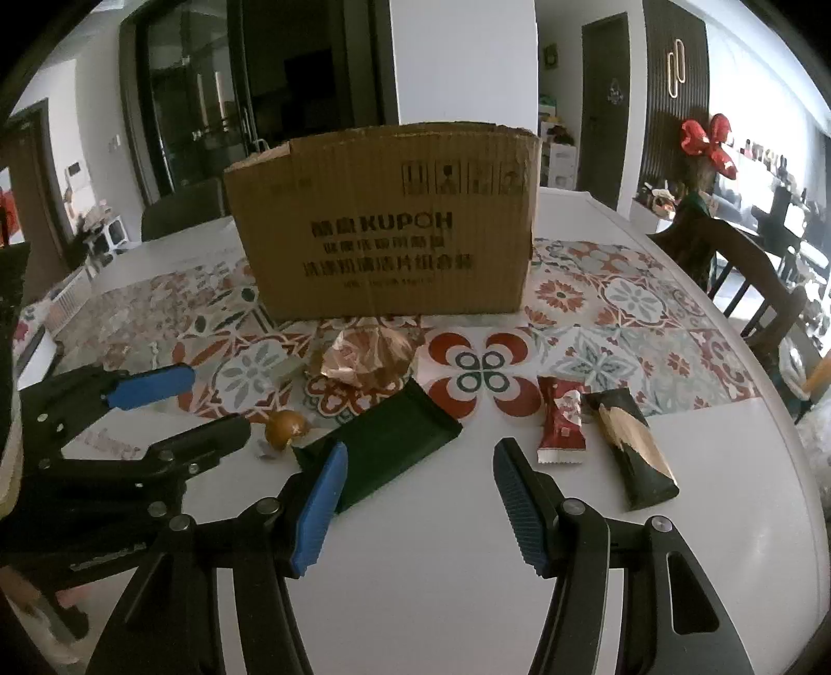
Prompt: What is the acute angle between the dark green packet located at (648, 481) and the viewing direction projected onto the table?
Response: 8°

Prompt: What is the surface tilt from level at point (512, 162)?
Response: 87°

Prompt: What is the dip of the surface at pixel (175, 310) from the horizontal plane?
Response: 0°

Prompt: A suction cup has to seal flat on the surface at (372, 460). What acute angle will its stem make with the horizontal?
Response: 89°

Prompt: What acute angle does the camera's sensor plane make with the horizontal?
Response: 49°

